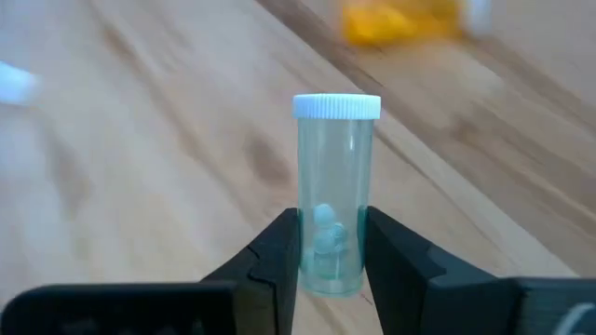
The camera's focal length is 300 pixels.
the spot at (179, 82) depth estimate	207 mm
spatial distance the spot at (346, 274) to the spot at (179, 82)	177 mm
the spot at (209, 170) camera range	186 mm
nearer to lens (the spot at (372, 88) / the spot at (346, 274))	The spot at (346, 274)
deeper of the spot at (181, 238) and the spot at (441, 151)	The spot at (181, 238)
depth at the spot at (575, 39)	128 mm
